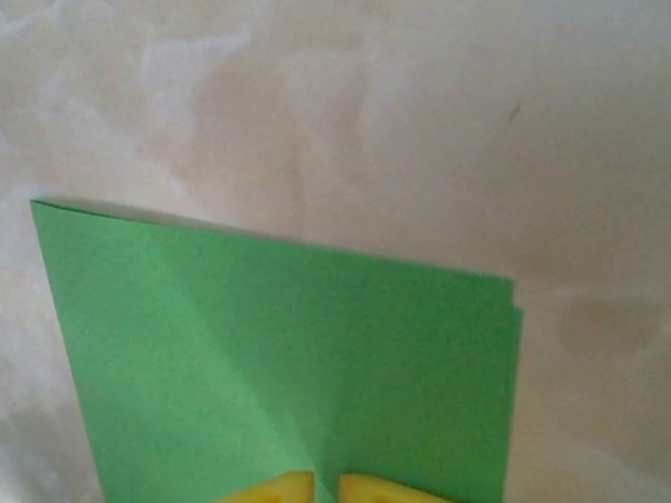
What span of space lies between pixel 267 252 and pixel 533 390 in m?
0.039

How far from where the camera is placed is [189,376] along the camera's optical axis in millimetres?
104

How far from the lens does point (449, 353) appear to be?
7.0cm

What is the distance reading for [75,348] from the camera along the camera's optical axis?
0.414ft

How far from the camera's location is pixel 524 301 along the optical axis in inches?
2.48

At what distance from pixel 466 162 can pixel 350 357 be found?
0.106 ft

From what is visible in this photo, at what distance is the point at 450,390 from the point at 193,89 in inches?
2.08

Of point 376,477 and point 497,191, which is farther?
point 376,477

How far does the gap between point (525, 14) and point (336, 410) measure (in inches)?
2.26

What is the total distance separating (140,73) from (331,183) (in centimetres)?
3.6

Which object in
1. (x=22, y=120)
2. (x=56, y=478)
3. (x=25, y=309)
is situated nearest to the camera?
(x=22, y=120)

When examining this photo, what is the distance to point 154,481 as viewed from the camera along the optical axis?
126mm

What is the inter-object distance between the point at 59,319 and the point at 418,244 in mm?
92

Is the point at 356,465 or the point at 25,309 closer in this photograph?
the point at 356,465

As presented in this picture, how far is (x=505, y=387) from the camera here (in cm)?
6.7

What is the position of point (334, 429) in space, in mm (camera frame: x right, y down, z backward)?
(0, 27, -86)

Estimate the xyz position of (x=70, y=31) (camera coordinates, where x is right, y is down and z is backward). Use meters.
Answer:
(-0.042, -0.034, -0.092)

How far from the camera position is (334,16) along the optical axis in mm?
65

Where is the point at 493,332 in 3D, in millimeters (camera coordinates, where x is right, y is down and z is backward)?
(18, 9, -66)

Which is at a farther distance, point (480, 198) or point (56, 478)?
point (56, 478)

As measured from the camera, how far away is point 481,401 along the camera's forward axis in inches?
2.75

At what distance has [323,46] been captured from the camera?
6.7 centimetres

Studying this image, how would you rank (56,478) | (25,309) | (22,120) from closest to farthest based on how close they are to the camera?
(22,120)
(25,309)
(56,478)
